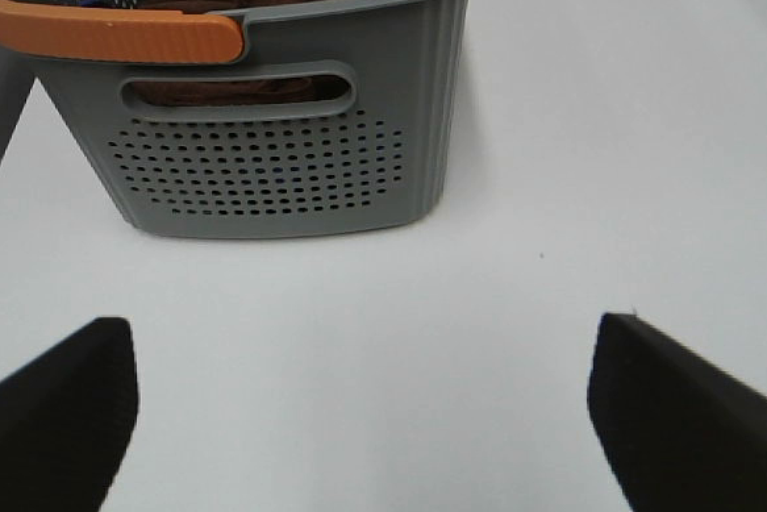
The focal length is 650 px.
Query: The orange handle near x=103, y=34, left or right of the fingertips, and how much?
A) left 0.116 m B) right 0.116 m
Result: A) left 0.116 m
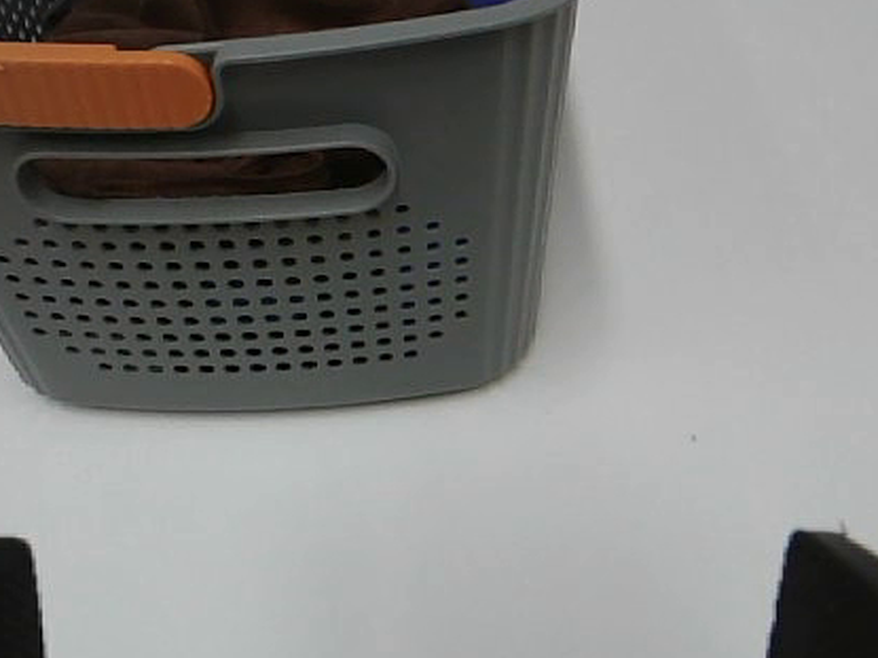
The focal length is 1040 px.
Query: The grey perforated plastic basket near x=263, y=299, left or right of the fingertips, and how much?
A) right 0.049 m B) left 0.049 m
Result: B) left 0.049 m
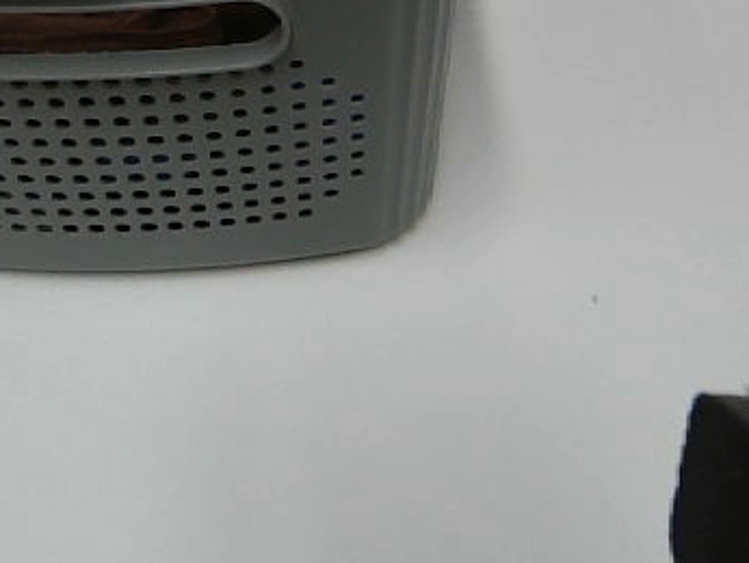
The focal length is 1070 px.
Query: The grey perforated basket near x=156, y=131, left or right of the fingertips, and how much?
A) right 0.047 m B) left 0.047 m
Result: B) left 0.047 m
